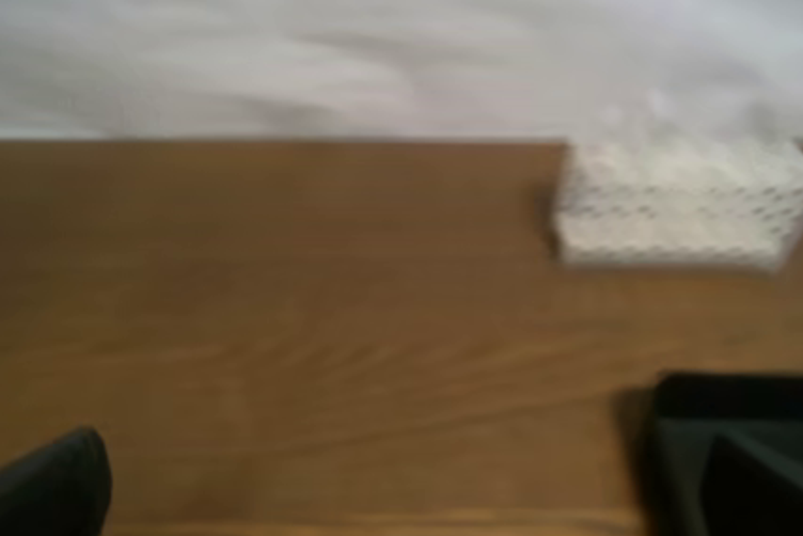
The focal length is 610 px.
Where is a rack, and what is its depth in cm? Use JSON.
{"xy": [689, 202], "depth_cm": 45.0}
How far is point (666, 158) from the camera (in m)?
0.450
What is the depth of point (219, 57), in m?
0.564
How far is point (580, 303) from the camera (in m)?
0.467
